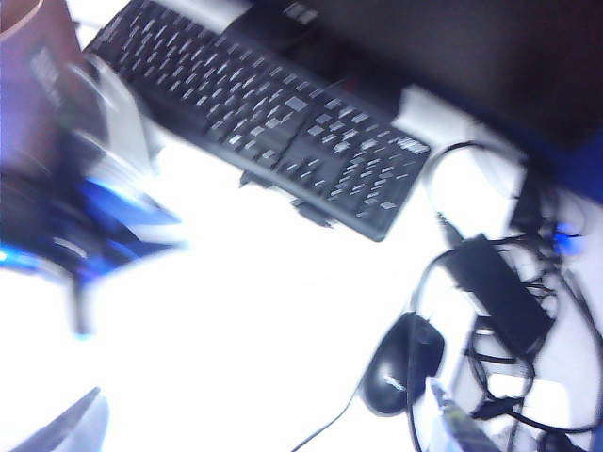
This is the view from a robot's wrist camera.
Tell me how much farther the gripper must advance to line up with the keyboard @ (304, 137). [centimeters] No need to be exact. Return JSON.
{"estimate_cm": 44}
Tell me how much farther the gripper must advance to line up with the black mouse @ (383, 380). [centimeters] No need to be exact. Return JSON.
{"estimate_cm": 21}
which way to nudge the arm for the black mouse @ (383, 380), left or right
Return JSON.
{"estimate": "right"}
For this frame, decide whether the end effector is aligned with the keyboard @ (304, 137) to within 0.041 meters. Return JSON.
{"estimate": false}
